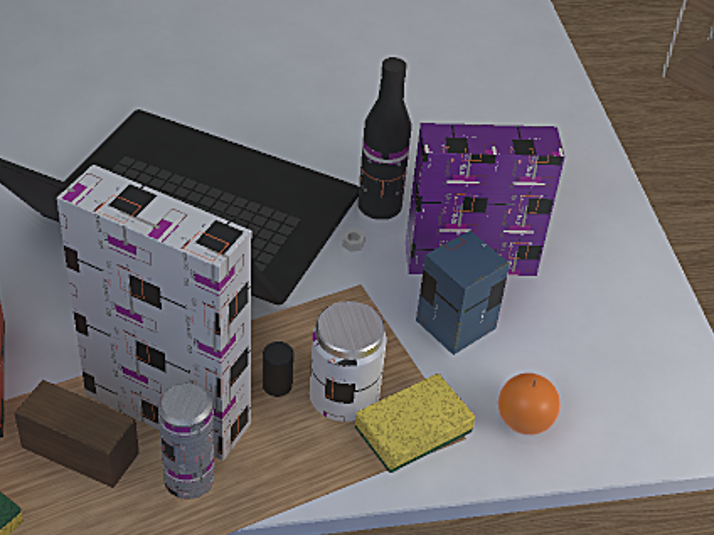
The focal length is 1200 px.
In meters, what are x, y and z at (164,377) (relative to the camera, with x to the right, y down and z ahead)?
(-0.200, 0.114, 1.261)

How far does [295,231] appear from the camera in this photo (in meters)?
1.551

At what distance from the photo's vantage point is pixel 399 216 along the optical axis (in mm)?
1601

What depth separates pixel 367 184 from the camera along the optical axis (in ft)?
5.113

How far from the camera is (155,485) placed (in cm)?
128.6

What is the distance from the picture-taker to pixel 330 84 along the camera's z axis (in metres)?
1.792

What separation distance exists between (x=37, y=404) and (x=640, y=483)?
2.144ft

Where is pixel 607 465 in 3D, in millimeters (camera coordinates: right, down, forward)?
(278, 220, 1338)

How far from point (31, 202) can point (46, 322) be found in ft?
0.537

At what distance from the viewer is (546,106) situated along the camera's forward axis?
5.870 ft

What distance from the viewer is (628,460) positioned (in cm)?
134.5

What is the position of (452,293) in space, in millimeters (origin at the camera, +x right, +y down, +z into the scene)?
(109, 30, 1380)

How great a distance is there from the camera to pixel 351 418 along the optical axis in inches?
53.06

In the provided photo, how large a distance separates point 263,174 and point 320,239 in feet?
0.477

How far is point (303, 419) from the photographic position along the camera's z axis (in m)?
1.357

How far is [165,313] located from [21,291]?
1.164ft
